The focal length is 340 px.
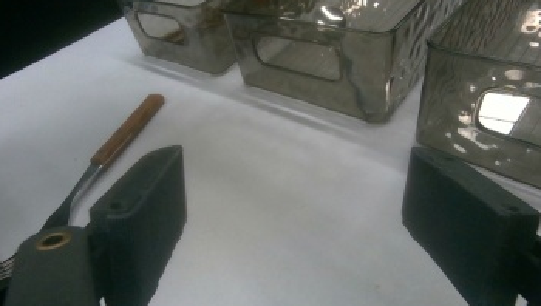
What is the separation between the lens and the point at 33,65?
0.475 metres

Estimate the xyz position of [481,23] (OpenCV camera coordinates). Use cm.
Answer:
(15.8, -9.7, 25.1)

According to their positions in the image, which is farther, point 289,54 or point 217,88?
point 217,88

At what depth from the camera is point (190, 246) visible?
8.49 inches

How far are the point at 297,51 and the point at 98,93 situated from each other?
0.240 metres

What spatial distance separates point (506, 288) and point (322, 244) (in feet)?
0.432

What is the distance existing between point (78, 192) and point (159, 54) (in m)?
0.206

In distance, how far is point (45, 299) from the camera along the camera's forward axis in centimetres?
4.8

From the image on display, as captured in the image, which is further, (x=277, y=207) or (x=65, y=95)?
(x=65, y=95)

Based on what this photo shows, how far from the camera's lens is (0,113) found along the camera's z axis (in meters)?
0.393

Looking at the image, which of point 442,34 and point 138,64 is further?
point 138,64

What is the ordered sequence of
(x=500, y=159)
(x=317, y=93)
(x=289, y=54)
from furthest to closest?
(x=289, y=54) > (x=317, y=93) > (x=500, y=159)

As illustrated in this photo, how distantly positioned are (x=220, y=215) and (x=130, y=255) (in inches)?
6.49

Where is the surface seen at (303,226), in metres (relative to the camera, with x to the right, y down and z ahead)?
(0.021, 0.046, 0.211)

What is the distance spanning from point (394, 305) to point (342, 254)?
3.7cm

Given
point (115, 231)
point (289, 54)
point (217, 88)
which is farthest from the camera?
point (217, 88)

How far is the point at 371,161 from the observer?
0.779 ft

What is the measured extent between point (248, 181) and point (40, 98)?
319 millimetres

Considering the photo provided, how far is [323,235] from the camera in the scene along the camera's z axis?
20.4 cm

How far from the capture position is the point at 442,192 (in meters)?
0.085

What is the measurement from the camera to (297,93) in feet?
0.959

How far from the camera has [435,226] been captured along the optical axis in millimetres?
89

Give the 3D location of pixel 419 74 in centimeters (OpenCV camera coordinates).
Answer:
(12.4, -6.5, 28.1)
